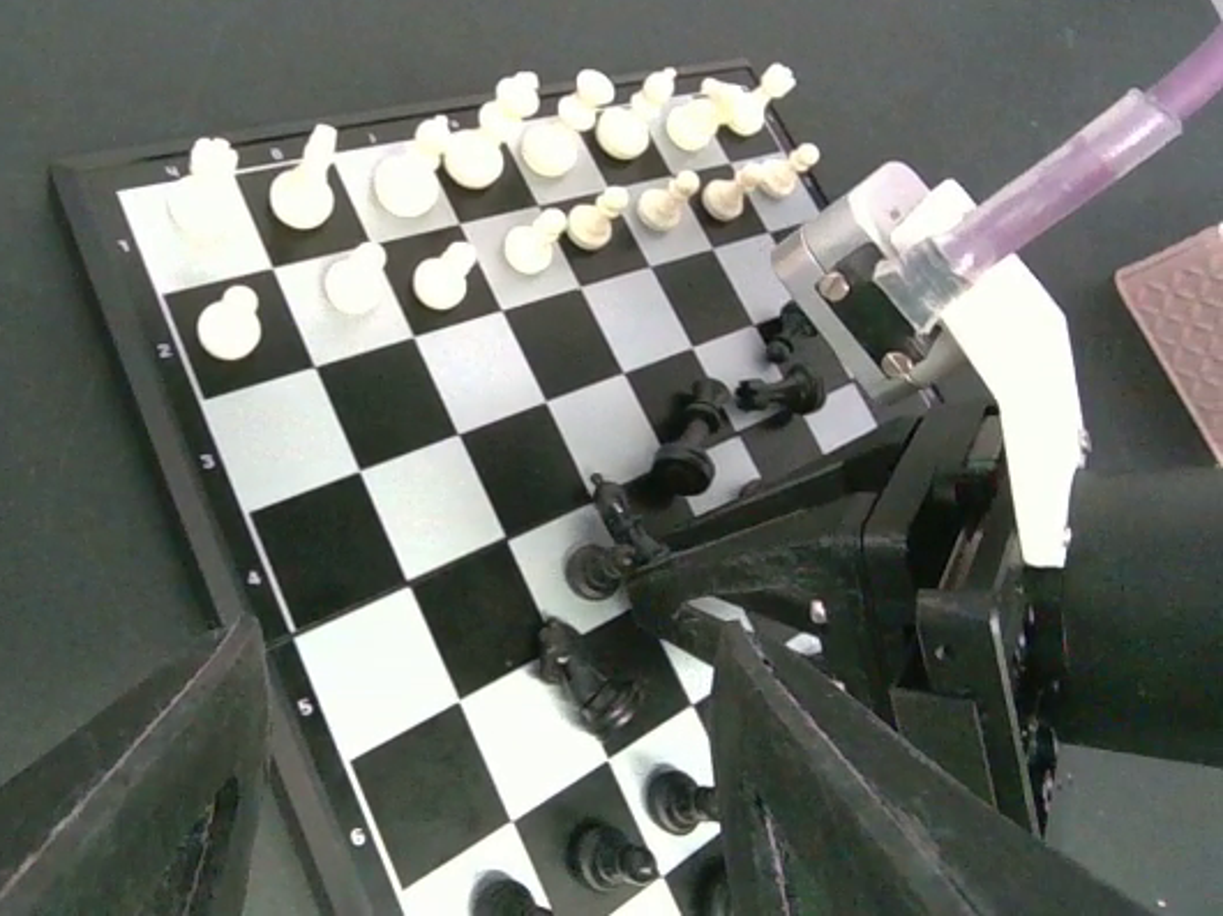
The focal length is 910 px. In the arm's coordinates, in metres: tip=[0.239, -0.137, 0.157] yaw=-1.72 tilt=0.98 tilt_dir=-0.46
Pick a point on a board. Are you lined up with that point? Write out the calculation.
Board: at (379, 476)
Spot straight below the gripper: (238, 753)
Offset right in the picture ≈ 0.025 m
Offset up in the picture ≈ 0.069 m
Picture right, in the arm's axes = (cos(yaw), sin(yaw)) = (cos(-1.72), sin(-1.72)) = (-0.149, -0.989)
Picture up, in the arm's axes = (-sin(yaw), cos(yaw)) = (0.989, -0.149)
Move = offset right · picture right + offset up · picture up = 0.025 · (-0.149, -0.989) + 0.069 · (0.989, -0.149) = (0.065, -0.035) m
Target = tip + move = (0.239, -0.137) + (0.065, -0.035) = (0.304, -0.172) m
Distance to move = √(0.065² + (-0.035)²) = 0.074 m
Lined up (within 0.02 m)? 0.074 ≥ 0.02, so no
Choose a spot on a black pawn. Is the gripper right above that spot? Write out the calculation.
Black pawn: at (605, 859)
Spot straight below the gripper: (238, 753)
Offset right in the picture ≈ 0.088 m
Offset up in the picture ≈ -0.022 m
Picture right, in the arm's axes = (cos(yaw), sin(yaw)) = (cos(-1.72), sin(-1.72)) = (-0.149, -0.989)
Picture up, in the arm's axes = (-sin(yaw), cos(yaw)) = (0.989, -0.149)
Move = offset right · picture right + offset up · picture up = 0.088 · (-0.149, -0.989) + (-0.022) · (0.989, -0.149) = (-0.035, -0.084) m
Target = tip + move = (0.239, -0.137) + (-0.035, -0.084) = (0.204, -0.221) m
Distance to move = √((-0.035)² + (-0.084)²) = 0.091 m
Lined up (within 0.02 m)? 0.091 ≥ 0.02, so no
